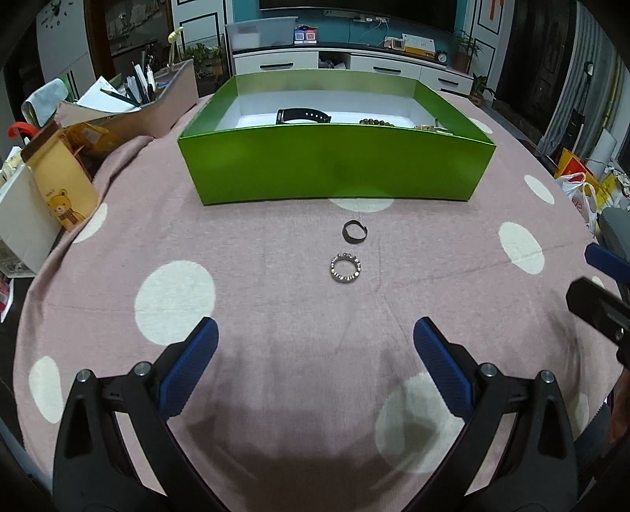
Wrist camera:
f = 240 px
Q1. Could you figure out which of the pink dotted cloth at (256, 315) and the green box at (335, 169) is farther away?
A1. the green box

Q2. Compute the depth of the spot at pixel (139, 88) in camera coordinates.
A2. 26.3 cm

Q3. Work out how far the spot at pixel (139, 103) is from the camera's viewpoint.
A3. 25.7 cm

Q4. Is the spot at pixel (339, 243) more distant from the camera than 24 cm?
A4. no

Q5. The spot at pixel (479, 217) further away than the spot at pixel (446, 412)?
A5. yes

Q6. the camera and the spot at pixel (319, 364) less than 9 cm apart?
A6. no

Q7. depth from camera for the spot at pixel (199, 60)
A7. 123.0 cm

